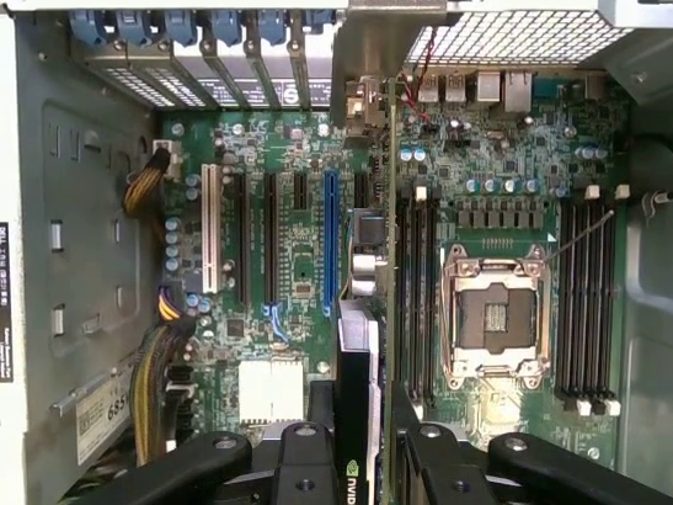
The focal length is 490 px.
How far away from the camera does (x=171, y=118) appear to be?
0.324 meters

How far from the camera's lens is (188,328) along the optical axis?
11.06 inches

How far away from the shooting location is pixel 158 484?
0.091 m

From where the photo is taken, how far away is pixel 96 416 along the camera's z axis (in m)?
0.257

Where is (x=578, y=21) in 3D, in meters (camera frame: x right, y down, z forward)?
(0.104, -0.099, 0.209)

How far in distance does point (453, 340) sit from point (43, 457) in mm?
250

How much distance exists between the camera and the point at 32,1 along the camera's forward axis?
0.578ft

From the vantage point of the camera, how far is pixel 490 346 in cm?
34.3

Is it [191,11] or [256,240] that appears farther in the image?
[256,240]

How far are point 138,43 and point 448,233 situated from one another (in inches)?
8.74

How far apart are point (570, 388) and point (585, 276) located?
0.079 meters

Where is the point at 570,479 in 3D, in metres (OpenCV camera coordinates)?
(0.045, 0.044, 0.094)

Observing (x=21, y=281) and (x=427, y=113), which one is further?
(x=427, y=113)

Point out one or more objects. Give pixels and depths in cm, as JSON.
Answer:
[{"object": "motherboard", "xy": [299, 242], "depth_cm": 33.5}, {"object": "gpu", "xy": [354, 365], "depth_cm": 13.3}]

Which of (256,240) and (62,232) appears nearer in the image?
(62,232)

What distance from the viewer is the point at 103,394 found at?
0.264m

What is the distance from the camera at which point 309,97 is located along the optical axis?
30.0 cm

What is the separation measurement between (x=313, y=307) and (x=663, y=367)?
0.227m
